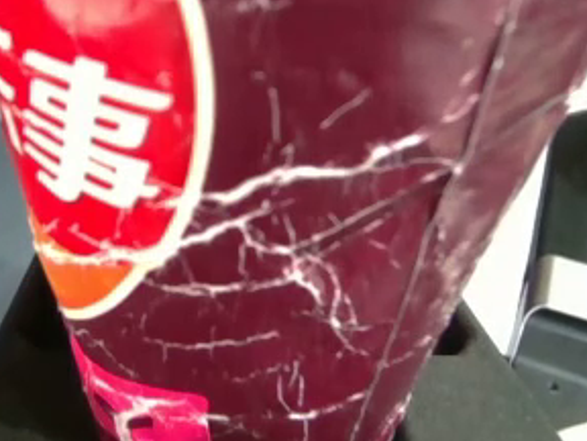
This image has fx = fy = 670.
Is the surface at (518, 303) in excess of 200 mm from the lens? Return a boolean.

True

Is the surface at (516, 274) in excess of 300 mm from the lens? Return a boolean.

True

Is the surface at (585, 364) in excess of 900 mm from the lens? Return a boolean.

False

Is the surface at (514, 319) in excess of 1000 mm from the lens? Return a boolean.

False

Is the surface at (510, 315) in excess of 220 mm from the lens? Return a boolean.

True

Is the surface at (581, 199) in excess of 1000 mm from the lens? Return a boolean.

False

